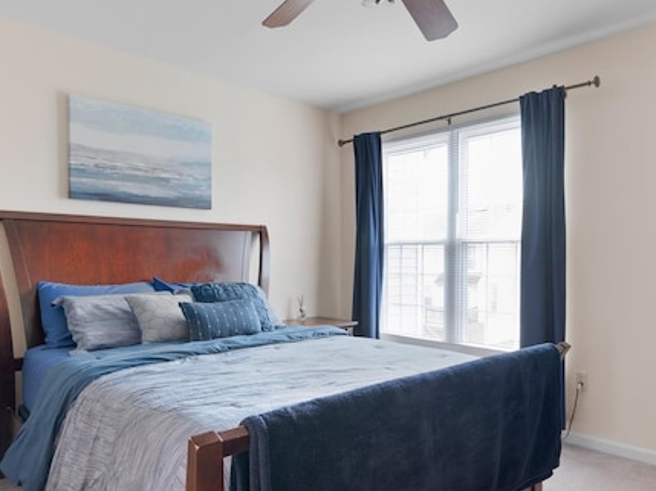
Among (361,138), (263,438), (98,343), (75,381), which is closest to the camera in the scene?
(263,438)

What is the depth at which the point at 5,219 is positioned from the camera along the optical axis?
10.1 feet

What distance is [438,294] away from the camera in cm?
420

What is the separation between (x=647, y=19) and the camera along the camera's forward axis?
299cm

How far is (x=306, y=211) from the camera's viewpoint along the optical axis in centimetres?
473

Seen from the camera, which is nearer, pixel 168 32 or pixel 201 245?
pixel 168 32

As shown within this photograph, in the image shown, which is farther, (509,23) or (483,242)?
(483,242)

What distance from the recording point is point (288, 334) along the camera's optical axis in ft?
10.5

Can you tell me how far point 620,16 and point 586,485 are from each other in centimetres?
270

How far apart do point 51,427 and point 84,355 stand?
45cm

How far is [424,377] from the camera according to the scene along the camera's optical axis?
5.72ft

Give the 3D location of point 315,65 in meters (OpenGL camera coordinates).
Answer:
(-0.09, 1.33, -3.79)

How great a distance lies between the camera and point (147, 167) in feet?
12.0

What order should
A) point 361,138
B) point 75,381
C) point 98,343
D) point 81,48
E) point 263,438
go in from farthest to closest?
point 361,138 > point 81,48 > point 98,343 > point 75,381 > point 263,438

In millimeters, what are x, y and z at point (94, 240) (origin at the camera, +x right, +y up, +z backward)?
(-1521, 28, -3389)

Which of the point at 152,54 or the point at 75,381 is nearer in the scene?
the point at 75,381

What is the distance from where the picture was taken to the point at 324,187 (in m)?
4.89

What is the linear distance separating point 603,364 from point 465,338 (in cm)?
103

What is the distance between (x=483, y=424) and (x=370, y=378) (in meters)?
0.50

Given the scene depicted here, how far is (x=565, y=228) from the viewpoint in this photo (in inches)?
130

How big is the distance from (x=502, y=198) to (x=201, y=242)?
2.27m

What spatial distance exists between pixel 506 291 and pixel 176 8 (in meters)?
2.86

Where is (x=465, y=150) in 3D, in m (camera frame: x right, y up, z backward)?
(1.09, 0.75, -4.02)
